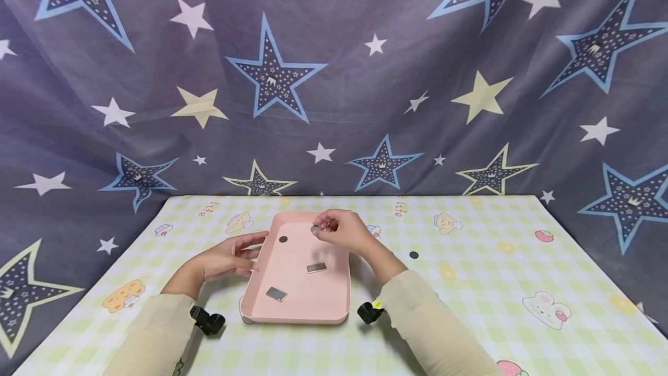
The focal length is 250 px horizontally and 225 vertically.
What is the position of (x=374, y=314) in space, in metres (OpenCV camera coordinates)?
(0.049, 0.211, 0.382)

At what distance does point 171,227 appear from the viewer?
63.9 centimetres

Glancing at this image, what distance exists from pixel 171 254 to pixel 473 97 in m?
0.757

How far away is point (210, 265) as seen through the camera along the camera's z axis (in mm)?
431

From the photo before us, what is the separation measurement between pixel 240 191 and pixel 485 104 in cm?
64.5

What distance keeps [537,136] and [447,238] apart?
13.03 inches

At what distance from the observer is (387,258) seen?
0.405m

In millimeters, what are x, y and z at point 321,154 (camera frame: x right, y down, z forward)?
(-48, -86, 579)

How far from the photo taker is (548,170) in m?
0.630

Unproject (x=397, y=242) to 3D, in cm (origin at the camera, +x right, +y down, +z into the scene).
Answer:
(12.5, 13.7, 57.3)

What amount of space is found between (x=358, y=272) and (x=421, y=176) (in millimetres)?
325

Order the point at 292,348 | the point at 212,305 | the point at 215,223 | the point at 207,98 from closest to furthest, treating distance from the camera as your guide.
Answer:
the point at 292,348, the point at 212,305, the point at 207,98, the point at 215,223

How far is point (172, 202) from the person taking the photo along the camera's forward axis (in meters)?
0.710

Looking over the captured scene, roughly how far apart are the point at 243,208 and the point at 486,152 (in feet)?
2.084

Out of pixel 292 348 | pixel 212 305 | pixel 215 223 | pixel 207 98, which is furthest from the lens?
pixel 215 223

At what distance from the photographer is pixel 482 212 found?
650mm

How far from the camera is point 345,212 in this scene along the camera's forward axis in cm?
45.9

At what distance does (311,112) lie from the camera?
503mm

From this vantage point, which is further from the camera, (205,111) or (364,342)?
(205,111)

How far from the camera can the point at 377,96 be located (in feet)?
1.543

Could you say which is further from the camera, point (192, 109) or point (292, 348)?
point (192, 109)

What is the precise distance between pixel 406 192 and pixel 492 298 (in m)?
0.342

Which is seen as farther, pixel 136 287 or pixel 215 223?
pixel 215 223
